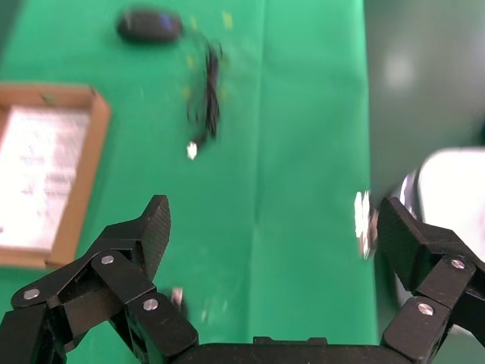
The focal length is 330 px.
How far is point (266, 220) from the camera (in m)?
0.415
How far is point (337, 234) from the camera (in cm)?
40.6
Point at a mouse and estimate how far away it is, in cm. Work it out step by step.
Position in the image: (147, 26)
Opposite edges: (117, 25), (182, 25)
Apparent span = 182 − 117 = 65 px
Actual span ≈ 9.7 cm
Depth = focal length × actual span ÷ apparent span = 330 × 9.7 ÷ 65 = 49.2 cm
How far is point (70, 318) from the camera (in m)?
0.095
